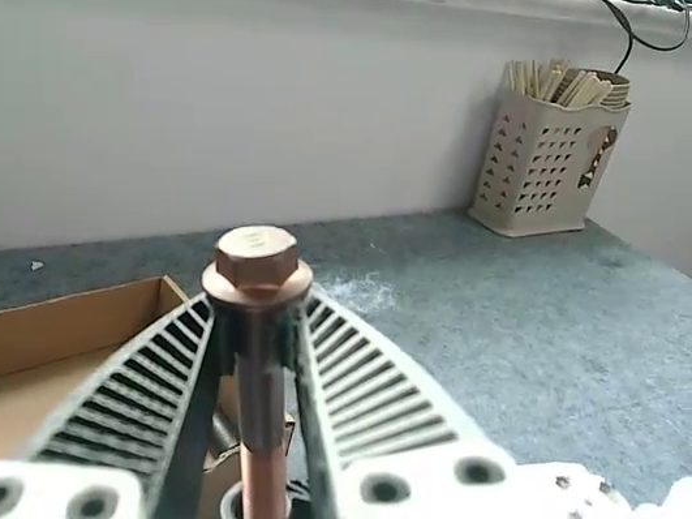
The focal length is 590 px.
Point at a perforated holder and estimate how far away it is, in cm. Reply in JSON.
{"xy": [549, 153], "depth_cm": 63.8}
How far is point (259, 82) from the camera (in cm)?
52.9
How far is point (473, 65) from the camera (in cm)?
63.0
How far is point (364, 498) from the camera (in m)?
0.07
